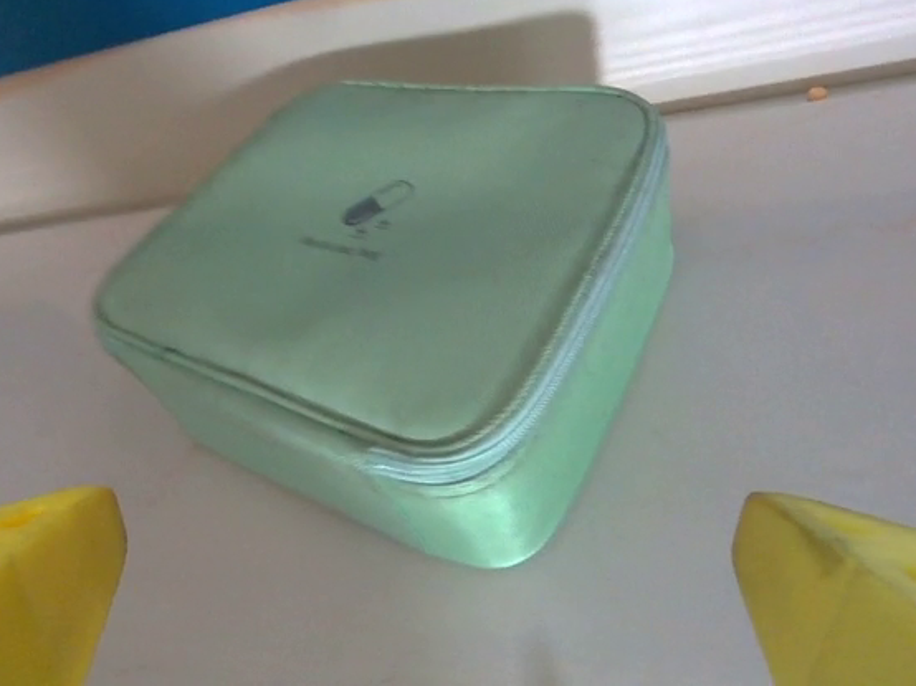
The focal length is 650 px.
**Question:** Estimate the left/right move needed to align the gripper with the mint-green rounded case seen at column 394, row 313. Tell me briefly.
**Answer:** For the mint-green rounded case: 1.4 cm to the left.

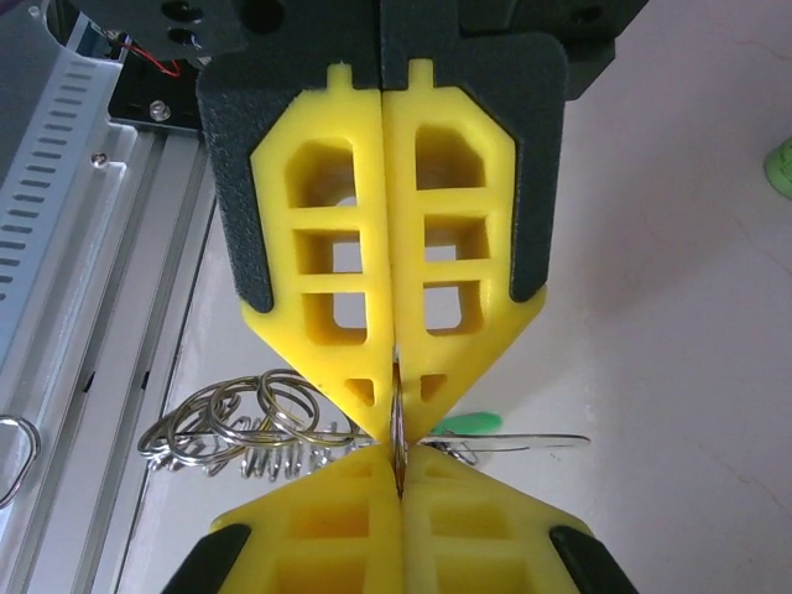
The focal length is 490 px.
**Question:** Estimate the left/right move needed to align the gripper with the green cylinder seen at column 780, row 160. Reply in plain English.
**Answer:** For the green cylinder seen at column 780, row 160: 28.7 cm to the right.

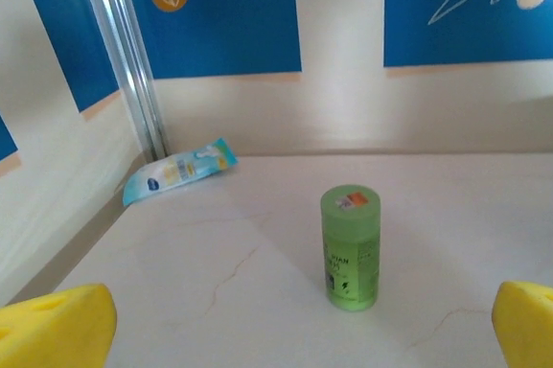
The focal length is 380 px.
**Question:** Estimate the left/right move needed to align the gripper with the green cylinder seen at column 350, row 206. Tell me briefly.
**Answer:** For the green cylinder: 4.0 cm to the right.

